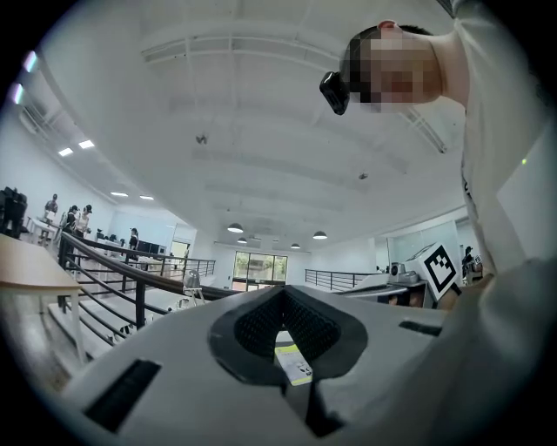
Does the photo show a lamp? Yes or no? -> Yes.
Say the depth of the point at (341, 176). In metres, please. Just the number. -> 3.50
